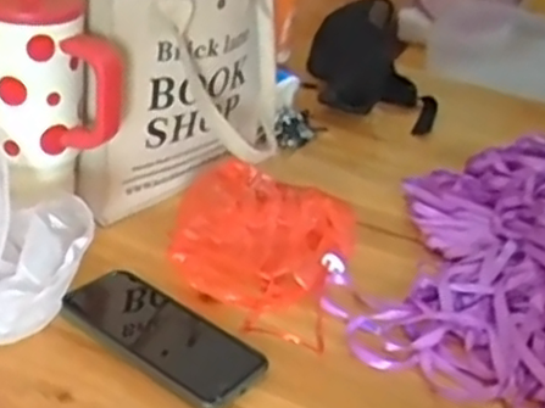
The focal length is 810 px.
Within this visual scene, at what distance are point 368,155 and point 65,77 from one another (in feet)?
1.394

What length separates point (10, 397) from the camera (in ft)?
1.873

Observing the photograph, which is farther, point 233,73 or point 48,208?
point 233,73

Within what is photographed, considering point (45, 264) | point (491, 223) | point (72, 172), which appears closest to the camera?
point (45, 264)

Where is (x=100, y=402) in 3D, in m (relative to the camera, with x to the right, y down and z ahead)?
(-0.123, 0.143, 0.572)

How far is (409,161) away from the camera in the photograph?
96.4cm

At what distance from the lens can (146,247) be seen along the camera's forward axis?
0.741 metres

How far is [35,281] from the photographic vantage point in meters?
0.605

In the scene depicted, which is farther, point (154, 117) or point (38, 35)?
point (154, 117)

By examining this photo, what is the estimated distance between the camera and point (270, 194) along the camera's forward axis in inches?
31.84

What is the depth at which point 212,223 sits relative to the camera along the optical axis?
75.3cm

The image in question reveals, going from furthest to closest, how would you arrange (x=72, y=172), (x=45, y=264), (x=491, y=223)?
1. (x=491, y=223)
2. (x=72, y=172)
3. (x=45, y=264)

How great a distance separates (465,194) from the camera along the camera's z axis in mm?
864

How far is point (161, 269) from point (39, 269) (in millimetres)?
125

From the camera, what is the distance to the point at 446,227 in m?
0.814

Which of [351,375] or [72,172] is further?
[72,172]

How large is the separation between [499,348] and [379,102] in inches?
19.95

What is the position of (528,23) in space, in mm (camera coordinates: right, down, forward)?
(601, -424, 1965)

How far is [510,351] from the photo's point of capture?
2.211 feet

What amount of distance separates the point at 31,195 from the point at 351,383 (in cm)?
31.3

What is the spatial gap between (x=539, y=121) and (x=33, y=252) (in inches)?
33.48

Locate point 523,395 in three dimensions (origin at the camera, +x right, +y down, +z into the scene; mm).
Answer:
(195, 149, 639)

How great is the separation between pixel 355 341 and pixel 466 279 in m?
0.130
